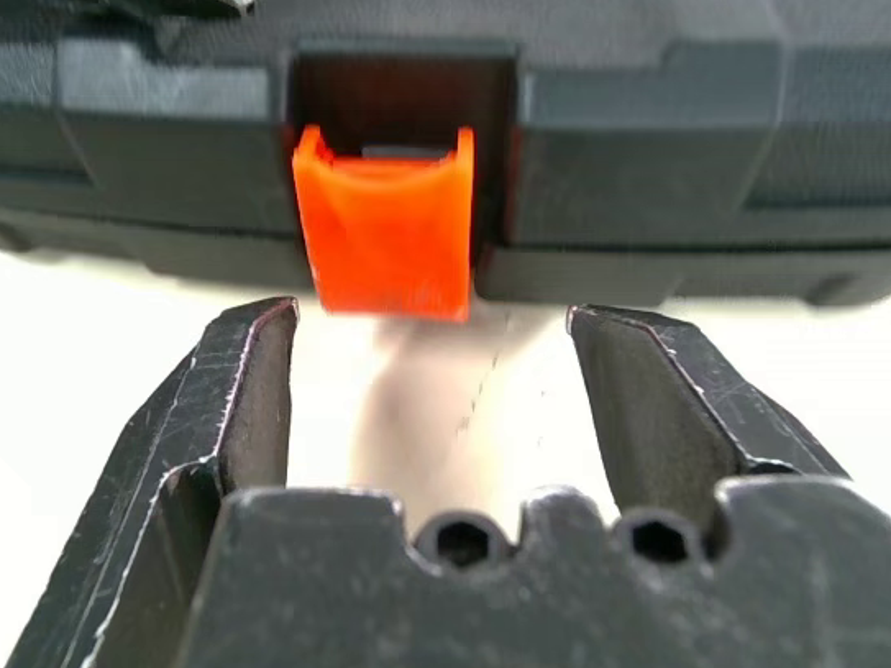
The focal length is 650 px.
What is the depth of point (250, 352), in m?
0.08
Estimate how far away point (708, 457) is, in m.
0.07
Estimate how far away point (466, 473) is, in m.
0.12
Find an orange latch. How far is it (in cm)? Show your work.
Pixel: (381, 224)
Endpoints: (301, 221), (472, 224)
Apparent size = √((472 - 301)² + (224 - 221)²) = 171 px
Actual size ≈ 2.6 cm
Depth = focal length · actual size / apparent size = 650 · 2.6 / 171 = 9.9 cm
